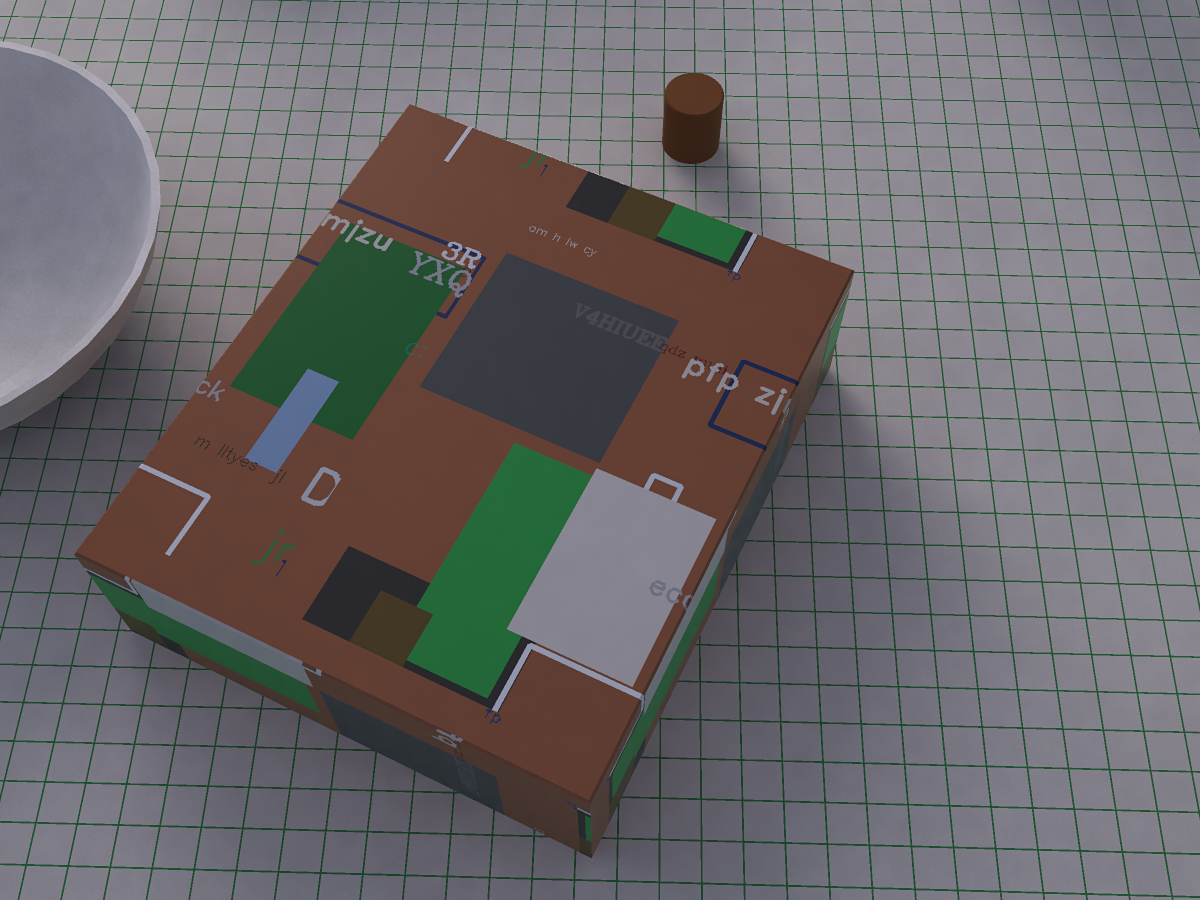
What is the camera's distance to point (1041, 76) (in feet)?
1.930

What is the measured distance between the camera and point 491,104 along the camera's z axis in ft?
1.906

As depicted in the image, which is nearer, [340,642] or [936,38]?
[340,642]

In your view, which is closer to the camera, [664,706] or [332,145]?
[664,706]

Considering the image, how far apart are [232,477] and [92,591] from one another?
0.279 feet

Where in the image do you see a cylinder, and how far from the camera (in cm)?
(692,118), 54.2 cm

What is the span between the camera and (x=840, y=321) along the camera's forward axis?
486 mm

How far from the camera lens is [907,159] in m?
0.566

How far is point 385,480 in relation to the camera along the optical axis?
16.72 inches

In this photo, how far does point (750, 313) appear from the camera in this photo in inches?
17.92

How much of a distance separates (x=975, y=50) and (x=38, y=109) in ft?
1.244

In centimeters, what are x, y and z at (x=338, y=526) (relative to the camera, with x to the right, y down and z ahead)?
(-7.8, 2.3, 41.7)

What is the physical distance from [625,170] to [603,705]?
25.2cm

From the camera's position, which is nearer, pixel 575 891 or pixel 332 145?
pixel 575 891

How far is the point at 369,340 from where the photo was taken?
0.450m

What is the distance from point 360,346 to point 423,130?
0.093 m

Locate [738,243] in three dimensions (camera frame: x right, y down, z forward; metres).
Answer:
(0.046, -0.069, 0.469)

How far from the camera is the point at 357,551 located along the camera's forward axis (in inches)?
16.26
